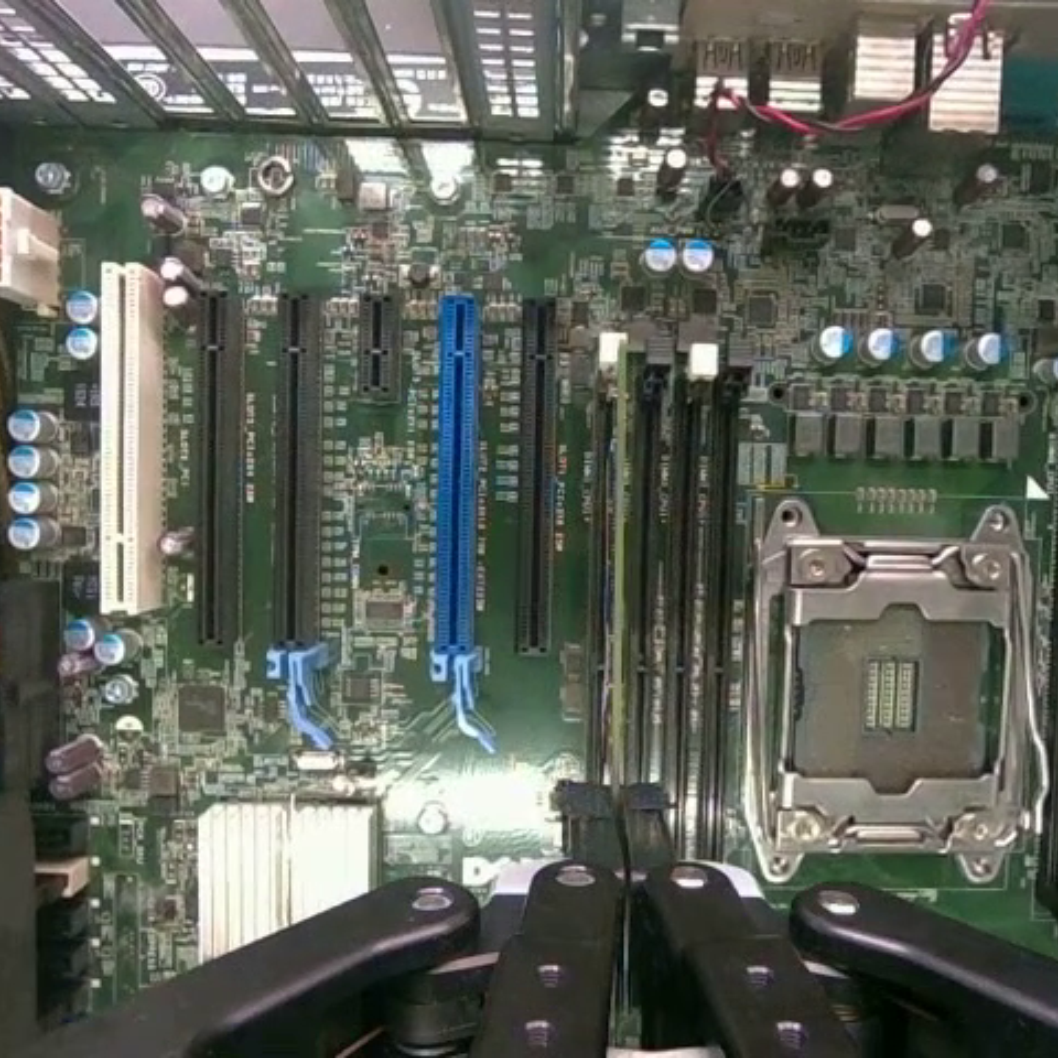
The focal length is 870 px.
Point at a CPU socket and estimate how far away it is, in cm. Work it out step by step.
Pixel: (895, 739)
Edges: (894, 848), (897, 540)
Size in the image = sqrt((897 - 894)**2 + (848 - 540)**2) = 308 px
Real size ~ 8.3 cm
Depth = focal length * real size / size in the image = 870 * 8.3 / 308 = 23.4 cm
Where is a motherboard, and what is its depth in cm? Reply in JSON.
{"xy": [494, 474], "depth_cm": 22.9}
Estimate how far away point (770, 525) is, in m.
0.230
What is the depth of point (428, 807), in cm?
23.2
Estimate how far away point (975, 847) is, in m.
0.232
